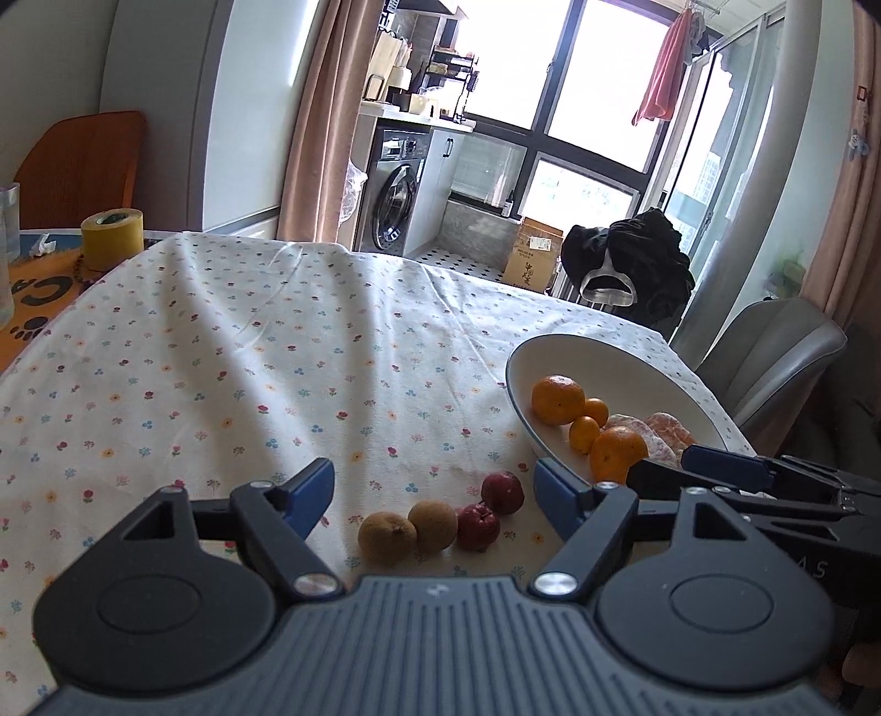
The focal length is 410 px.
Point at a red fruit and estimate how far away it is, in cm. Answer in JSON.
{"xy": [500, 491], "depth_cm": 22.0}
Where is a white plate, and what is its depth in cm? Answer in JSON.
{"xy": [610, 374], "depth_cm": 35.7}
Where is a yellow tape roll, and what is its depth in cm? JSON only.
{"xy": [111, 234], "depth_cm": 31.7}
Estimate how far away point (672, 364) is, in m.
0.478
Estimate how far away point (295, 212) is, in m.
1.113
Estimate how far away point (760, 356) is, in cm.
90.7
